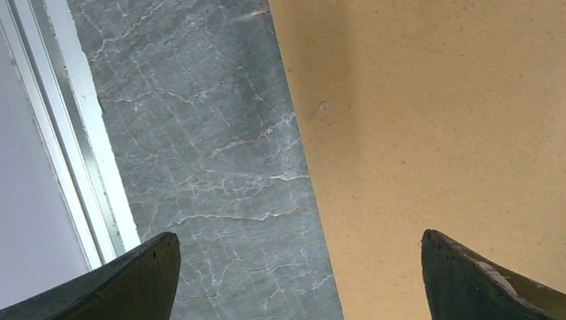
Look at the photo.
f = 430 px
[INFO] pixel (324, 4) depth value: 18.7 cm
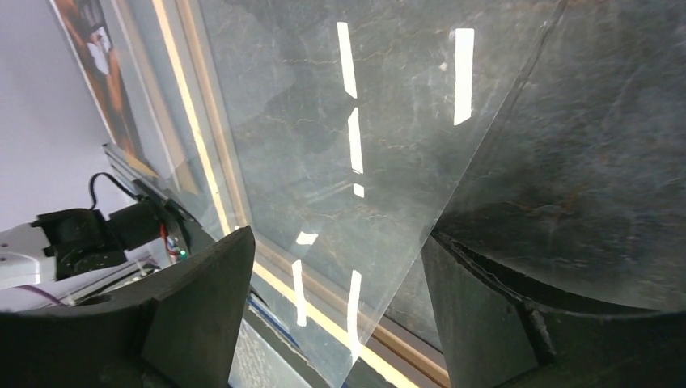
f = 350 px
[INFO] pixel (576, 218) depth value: 10.5 cm
